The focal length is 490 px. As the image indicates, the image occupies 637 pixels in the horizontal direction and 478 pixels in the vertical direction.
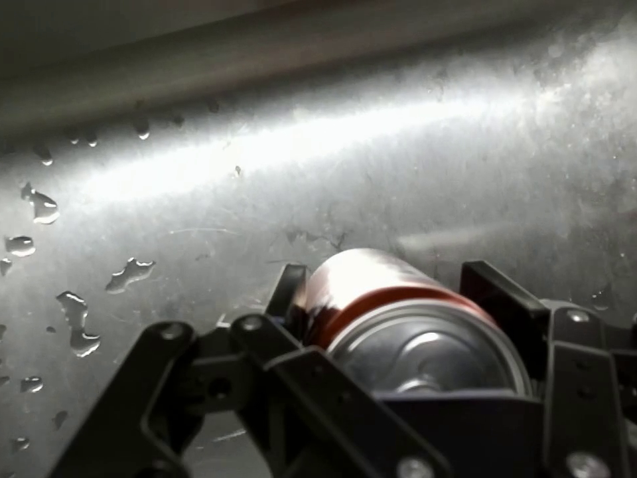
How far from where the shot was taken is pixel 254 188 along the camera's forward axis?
21.5cm

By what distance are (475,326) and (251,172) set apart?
125mm

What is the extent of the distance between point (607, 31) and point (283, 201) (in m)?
0.16

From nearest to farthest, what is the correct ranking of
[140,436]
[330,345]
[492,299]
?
[140,436]
[330,345]
[492,299]

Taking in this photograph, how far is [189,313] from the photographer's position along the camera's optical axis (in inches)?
8.42

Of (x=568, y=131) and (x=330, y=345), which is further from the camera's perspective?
(x=568, y=131)

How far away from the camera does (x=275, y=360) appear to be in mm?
100

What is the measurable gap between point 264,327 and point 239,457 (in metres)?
0.12

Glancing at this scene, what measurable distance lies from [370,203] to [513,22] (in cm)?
9.9

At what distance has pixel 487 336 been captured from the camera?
124 mm

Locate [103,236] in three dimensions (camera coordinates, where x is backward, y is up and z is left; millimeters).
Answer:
(-214, 1, 97)

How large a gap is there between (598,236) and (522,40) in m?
0.09

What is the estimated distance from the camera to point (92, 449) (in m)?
0.08

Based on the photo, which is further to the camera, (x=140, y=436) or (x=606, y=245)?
(x=606, y=245)

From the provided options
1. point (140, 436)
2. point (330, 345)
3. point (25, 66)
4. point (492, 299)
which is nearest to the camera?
point (140, 436)

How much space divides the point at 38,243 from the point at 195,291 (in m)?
0.07

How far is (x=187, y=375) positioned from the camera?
109 mm

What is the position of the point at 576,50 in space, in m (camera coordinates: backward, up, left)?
(-0.216, 0.081, -0.111)

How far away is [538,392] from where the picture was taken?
0.431 ft

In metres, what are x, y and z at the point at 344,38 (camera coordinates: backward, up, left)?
(-0.214, 0.088, -0.011)

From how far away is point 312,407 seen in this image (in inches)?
3.36

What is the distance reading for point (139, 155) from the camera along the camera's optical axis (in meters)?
0.21
